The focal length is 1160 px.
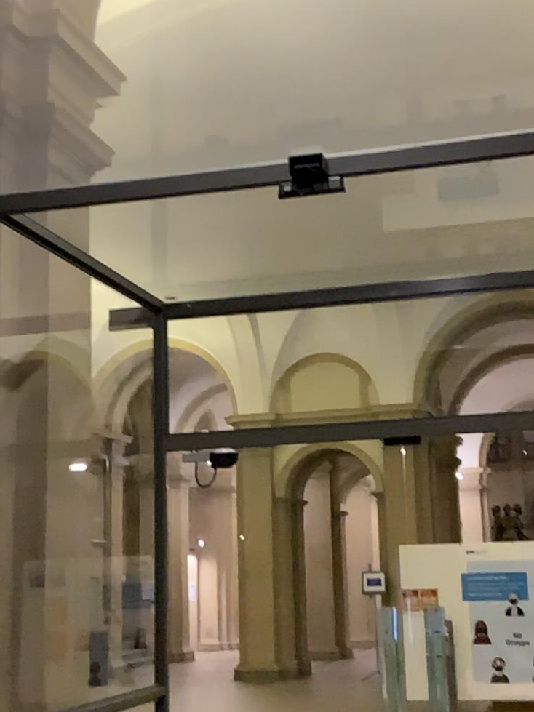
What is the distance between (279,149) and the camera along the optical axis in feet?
14.2

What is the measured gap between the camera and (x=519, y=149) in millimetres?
4236

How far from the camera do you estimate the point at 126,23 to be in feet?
11.1

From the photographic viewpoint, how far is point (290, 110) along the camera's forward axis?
4001mm

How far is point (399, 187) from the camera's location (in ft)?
15.6

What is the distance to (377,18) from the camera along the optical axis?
3.37 meters
